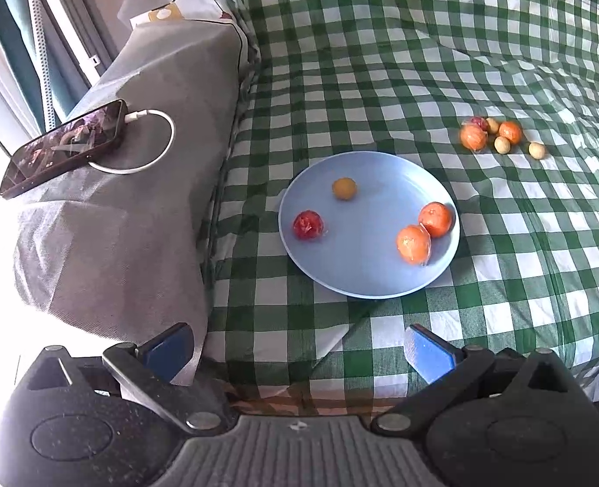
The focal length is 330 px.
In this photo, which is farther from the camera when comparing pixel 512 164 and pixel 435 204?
pixel 512 164

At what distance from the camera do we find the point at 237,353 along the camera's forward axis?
11.57 inches

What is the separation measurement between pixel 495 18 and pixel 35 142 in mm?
836

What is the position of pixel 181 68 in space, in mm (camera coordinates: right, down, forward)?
(-146, -216, 338)

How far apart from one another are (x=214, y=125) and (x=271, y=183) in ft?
0.343

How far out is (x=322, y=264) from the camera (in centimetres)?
32.5

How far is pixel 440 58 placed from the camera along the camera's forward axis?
514 mm

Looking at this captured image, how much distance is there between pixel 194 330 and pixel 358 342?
150mm

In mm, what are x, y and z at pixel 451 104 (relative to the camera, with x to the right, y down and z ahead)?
(247, -228, 451)

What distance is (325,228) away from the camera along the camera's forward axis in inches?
13.99

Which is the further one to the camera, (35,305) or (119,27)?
(119,27)

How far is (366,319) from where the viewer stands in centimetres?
30.0

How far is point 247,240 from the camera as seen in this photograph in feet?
1.181

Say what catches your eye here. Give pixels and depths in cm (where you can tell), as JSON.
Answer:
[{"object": "grey fabric-covered bolster", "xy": [136, 202], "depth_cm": 24.8}, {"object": "white charging cable", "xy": [169, 143]}, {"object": "green-and-white checked cloth", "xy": [397, 67], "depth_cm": 52.8}, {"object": "dark smartphone", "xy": [64, 147], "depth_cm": 24.1}]

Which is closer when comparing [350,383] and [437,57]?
[350,383]

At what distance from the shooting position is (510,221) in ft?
1.102

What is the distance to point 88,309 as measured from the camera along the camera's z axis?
0.649 feet

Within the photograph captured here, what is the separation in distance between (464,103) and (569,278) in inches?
12.75
